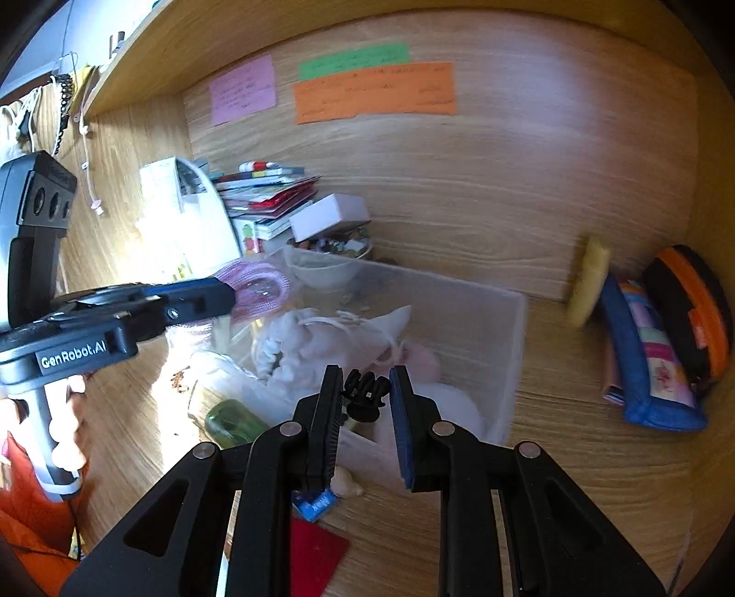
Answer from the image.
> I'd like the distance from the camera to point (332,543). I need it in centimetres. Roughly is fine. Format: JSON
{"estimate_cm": 13}
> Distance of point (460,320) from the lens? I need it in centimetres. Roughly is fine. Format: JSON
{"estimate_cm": 24}
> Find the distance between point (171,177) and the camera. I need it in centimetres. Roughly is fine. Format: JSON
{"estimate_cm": 23}
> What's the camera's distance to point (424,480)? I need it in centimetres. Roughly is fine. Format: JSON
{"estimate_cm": 6}
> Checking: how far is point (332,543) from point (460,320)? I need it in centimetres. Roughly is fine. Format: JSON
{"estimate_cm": 21}
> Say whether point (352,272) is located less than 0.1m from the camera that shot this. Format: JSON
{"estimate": false}
